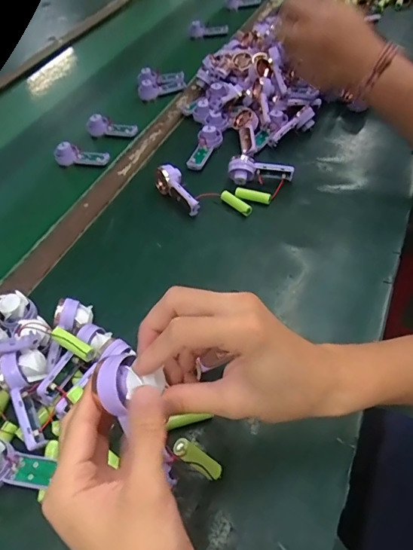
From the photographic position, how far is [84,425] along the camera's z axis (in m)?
0.260

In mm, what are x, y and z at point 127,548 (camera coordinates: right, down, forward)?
(-40, 138, 213)

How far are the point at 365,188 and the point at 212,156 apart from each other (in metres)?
0.234

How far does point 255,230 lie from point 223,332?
32.9 cm

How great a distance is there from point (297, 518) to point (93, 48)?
1.358 metres

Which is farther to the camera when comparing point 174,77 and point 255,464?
point 174,77

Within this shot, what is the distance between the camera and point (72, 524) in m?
0.224

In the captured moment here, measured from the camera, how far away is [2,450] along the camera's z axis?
35.5 cm

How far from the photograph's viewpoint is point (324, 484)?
359 millimetres

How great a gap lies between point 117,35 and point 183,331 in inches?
54.08

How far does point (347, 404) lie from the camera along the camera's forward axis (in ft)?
0.933

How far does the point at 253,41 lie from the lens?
2.657 ft

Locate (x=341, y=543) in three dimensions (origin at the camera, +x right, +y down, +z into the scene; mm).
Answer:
(159, 315, 493)

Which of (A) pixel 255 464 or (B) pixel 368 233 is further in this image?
(B) pixel 368 233

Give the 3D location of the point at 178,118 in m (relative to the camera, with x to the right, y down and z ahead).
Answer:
(-0.050, -0.275, 0.740)

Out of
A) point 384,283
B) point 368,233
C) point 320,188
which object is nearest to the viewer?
point 384,283

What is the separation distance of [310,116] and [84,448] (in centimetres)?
60.1

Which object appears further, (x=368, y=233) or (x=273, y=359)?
(x=368, y=233)

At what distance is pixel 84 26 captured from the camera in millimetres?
1117

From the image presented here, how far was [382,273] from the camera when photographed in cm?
49.8

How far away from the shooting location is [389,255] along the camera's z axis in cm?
51.8

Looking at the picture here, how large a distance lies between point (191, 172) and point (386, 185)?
0.285 metres

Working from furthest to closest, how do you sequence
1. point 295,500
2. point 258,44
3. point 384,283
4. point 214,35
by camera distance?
point 214,35 > point 258,44 > point 384,283 > point 295,500
